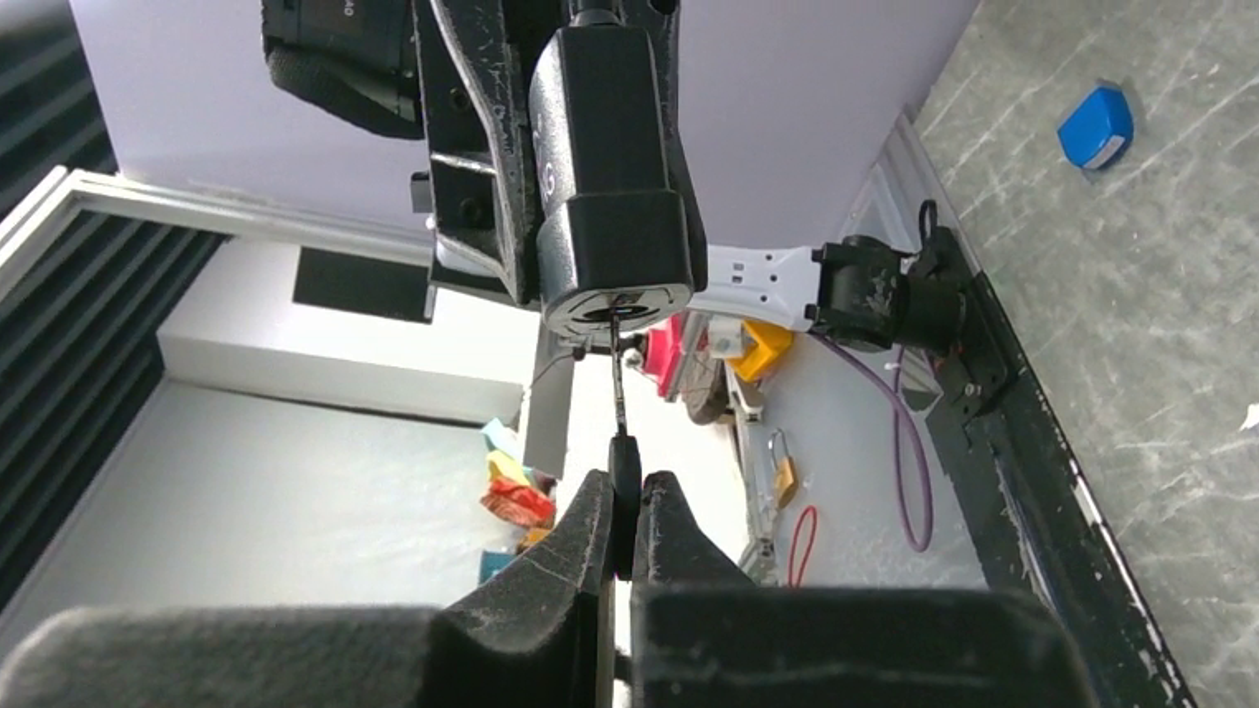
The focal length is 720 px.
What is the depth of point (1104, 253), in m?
0.491
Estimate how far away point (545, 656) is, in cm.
4.5
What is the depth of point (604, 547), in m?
0.099
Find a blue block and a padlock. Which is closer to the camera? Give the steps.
Blue block: at (1099, 127), depth ≈ 48.7 cm
Padlock: at (784, 479), depth ≈ 95.4 cm
Depths: 48.7 < 95.4
Closer: blue block
